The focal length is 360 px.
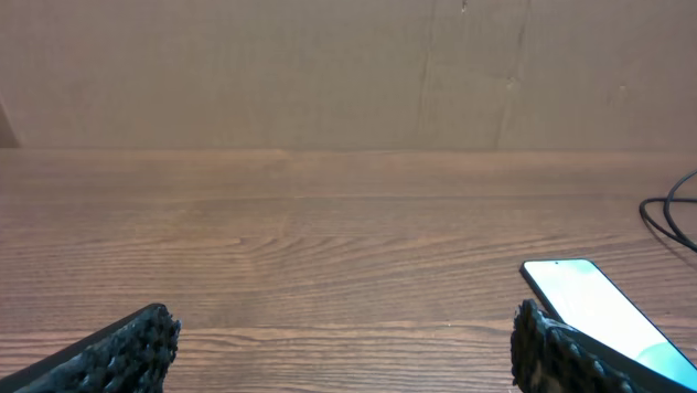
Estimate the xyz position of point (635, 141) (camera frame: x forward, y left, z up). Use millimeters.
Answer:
(650, -526, 100)

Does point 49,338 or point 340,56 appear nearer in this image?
point 49,338

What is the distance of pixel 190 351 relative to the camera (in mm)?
273

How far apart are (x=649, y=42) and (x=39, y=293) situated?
2.838ft

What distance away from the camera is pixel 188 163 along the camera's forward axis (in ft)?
1.828

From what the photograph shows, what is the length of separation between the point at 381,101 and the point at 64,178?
0.485 m

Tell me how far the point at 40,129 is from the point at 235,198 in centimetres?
38.6

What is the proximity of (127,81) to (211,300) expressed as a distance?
0.419m

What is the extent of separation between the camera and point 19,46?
51.7cm

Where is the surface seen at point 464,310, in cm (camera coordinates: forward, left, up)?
(31.6, -10.3, -10.1)

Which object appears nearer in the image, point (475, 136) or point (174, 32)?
point (174, 32)

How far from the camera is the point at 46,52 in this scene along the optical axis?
1.715ft

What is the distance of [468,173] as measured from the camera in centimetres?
55.1

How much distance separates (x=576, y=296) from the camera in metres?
0.322

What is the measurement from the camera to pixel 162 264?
14.08 inches

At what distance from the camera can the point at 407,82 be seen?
0.575 m

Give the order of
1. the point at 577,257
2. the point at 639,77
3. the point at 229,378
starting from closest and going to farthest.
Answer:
1. the point at 229,378
2. the point at 577,257
3. the point at 639,77

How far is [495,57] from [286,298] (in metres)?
0.489

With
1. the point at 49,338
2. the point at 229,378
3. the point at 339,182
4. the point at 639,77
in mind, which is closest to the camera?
the point at 229,378

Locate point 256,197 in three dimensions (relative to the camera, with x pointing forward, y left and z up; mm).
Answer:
(476, 122, -1)

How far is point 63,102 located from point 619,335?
767 mm

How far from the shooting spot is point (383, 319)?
0.305 metres
